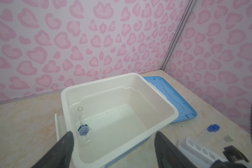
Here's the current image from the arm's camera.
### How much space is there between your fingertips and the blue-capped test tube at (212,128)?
Around 15.3 inches to the blue-capped test tube at (212,128).

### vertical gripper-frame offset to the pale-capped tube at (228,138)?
Approximately 7.7 inches down.

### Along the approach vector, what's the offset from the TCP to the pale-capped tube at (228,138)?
5.1 inches ahead.

